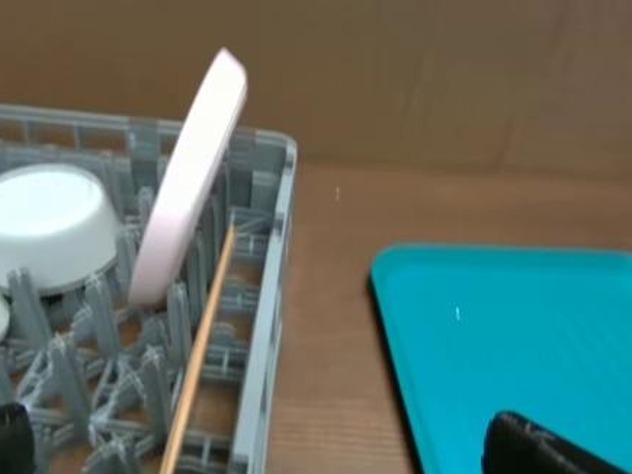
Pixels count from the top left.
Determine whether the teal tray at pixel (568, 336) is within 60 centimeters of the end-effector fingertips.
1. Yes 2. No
1.
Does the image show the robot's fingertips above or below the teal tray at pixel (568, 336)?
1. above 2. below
2.
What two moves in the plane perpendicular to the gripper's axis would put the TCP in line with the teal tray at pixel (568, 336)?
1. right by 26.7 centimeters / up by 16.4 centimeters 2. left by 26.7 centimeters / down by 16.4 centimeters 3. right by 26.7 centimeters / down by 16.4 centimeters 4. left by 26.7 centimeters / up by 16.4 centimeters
3.
